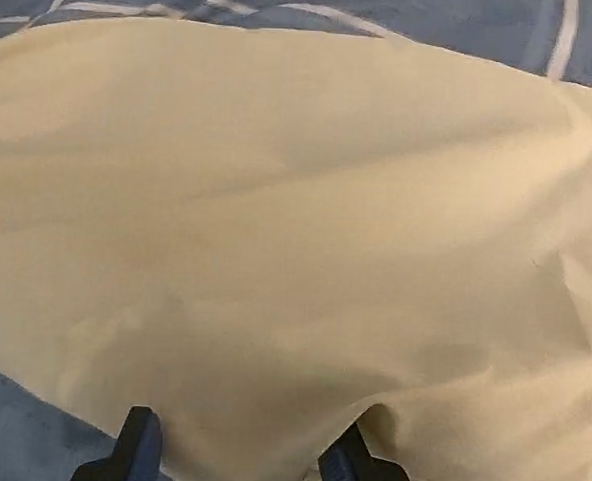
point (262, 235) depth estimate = 167 millimeters
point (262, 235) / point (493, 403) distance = 91 millimeters
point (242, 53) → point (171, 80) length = 38 millimeters
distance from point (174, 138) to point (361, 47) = 102 millimeters
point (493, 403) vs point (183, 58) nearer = Point (493, 403)
